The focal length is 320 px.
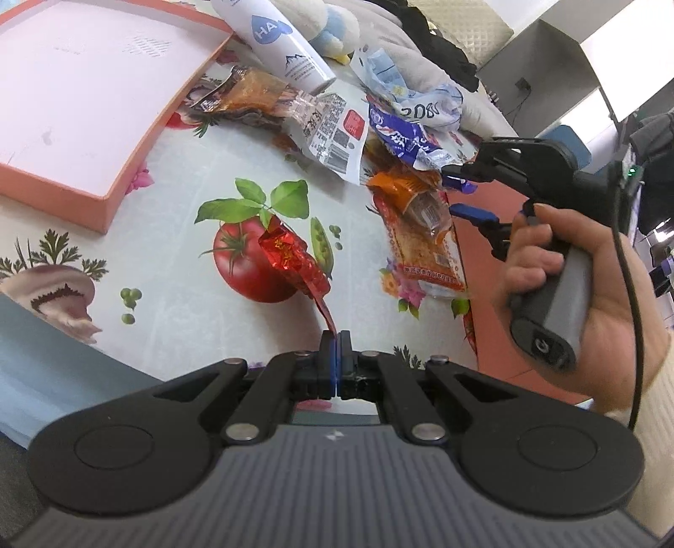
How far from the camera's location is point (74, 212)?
0.434 feet

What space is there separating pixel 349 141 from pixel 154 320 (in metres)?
0.255

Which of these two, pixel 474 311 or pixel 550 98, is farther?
pixel 550 98

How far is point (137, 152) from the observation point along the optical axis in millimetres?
159

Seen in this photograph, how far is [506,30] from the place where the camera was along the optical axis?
1405mm

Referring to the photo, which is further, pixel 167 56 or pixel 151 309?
pixel 167 56

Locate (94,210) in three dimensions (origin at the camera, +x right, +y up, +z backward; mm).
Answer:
(-133, 30, -133)

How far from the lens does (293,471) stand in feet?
0.158

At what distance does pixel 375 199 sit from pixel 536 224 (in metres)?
0.185

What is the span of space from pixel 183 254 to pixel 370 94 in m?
0.459

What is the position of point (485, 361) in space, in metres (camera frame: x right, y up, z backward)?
(0.155, -0.100, -0.294)

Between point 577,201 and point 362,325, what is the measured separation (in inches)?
7.75

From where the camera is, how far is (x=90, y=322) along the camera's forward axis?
0.127 m

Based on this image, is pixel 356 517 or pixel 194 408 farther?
pixel 194 408

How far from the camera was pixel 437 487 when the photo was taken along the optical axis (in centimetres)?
4.3

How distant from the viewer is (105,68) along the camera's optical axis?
0.202 meters

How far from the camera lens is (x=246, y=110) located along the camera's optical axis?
260 millimetres

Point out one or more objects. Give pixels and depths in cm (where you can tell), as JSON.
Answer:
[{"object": "orange snack packet", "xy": [405, 190], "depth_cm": 34.1}, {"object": "white spray bottle", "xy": [282, 47], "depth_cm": 29.4}, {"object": "floral tablecloth", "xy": [177, 177], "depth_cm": 20.6}, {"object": "red foil snack", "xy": [291, 261], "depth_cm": 17.7}, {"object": "clear labelled packet", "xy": [333, 127]}, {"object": "shallow pink tray", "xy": [84, 106]}]
